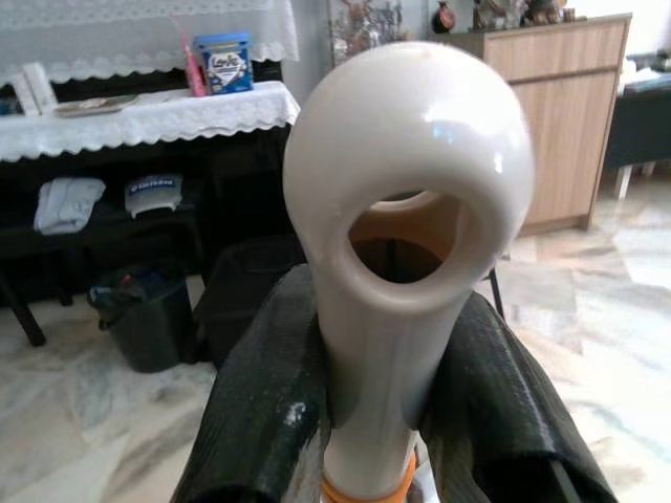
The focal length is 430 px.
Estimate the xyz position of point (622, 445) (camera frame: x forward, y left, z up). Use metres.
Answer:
(0.959, -0.638, -0.443)

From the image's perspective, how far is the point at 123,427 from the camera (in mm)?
1086

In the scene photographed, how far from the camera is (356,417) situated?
0.246ft

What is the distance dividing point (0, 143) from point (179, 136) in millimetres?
460

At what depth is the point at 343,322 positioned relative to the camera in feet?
0.199

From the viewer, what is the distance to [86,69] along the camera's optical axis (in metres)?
1.314

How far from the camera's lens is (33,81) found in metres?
1.203

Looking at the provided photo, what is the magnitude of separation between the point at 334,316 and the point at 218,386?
0.077 feet

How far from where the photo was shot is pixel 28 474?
989mm

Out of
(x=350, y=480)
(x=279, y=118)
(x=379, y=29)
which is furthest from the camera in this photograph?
(x=379, y=29)

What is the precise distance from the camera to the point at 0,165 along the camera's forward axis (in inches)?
46.69

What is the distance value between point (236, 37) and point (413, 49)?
133.5cm

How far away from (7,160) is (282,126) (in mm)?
760

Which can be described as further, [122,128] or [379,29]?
[379,29]

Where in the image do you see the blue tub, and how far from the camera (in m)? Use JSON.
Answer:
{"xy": [223, 64], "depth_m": 1.238}

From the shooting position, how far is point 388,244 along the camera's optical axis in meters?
0.067

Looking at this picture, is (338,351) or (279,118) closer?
(338,351)

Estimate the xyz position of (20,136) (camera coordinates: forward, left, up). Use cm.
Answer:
(115.8, 86.8, 30.8)
